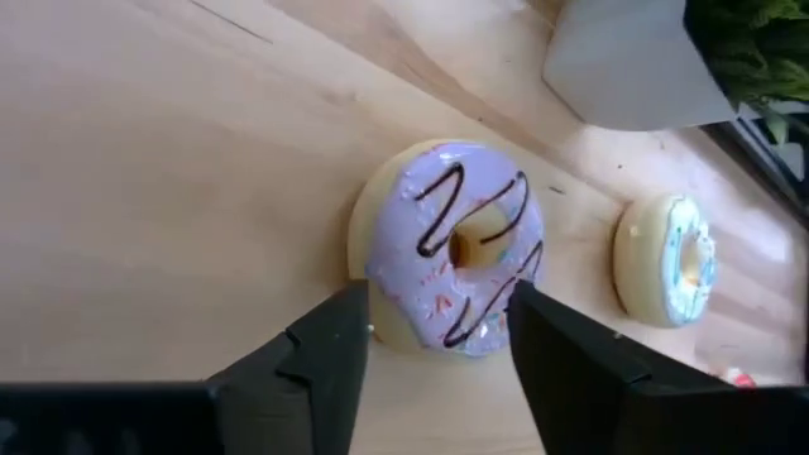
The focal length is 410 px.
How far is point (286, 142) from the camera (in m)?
0.12
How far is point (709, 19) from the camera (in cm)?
15.3
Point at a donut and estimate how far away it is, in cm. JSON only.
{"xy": [448, 228], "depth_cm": 13.1}
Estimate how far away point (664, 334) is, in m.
0.27
